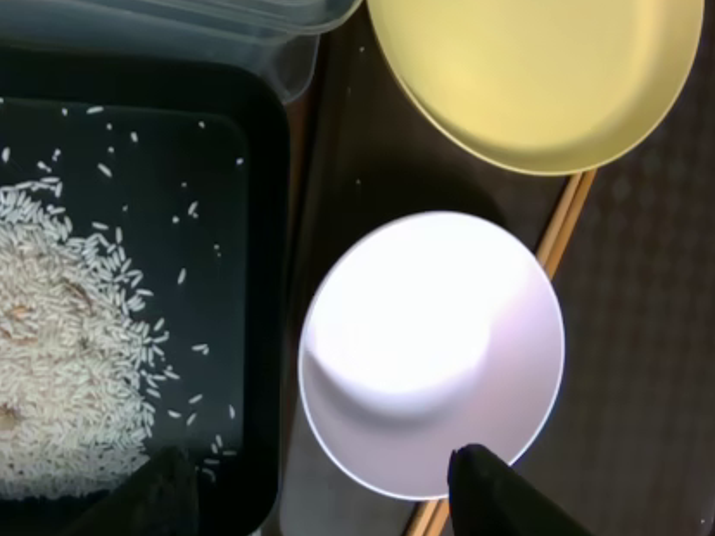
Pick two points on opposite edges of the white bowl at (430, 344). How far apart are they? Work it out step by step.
Physical span ≈ 12.6 cm
Edges: (306, 413), (553, 293)
Span in the image = √((553 − 306)² + (413 − 293)²) = 275 px
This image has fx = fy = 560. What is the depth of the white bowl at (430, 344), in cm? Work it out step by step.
Distance from the camera = focal length × physical span / span in the image = 560 × 12.6 / 275 = 25.7 cm
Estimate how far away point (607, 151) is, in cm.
28.2
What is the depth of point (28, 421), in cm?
22.9
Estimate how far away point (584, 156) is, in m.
0.283
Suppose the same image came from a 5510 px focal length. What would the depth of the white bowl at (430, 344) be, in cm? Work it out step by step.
Distance from the camera = focal length × physical span / span in the image = 5510 × 12.6 / 275 = 252.5 cm
